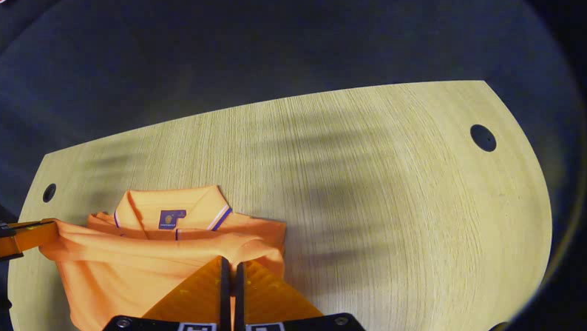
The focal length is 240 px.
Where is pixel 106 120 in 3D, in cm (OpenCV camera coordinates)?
(-34.1, -9.7, 33.0)

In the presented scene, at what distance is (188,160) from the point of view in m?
0.320

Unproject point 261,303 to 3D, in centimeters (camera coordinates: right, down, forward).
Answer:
(-1.0, 7.2, 9.2)

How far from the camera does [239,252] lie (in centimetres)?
14.9

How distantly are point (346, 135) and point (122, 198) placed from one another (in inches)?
13.63

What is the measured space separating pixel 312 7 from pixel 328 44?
0.067 m

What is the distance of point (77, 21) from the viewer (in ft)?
0.438

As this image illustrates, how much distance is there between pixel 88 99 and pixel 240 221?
33.7cm

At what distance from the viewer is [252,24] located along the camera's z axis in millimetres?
221

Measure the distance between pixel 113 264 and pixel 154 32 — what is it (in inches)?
12.40

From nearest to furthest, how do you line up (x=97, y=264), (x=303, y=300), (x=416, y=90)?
(x=303, y=300)
(x=97, y=264)
(x=416, y=90)

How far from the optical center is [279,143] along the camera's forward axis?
32.1 centimetres

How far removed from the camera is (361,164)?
0.947ft

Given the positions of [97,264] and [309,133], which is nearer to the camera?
[97,264]

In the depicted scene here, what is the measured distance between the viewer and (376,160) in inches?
11.39

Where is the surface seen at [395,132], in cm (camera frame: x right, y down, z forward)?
(14.8, -4.9, 31.1)

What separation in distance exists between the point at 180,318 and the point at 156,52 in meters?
0.308

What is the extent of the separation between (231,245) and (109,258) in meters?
0.158

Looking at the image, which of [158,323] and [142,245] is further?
[142,245]

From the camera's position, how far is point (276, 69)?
0.992 feet

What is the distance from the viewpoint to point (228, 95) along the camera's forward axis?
0.339 m

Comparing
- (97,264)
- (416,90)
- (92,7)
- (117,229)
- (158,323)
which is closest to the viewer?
(158,323)

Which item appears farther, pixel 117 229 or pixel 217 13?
pixel 117 229
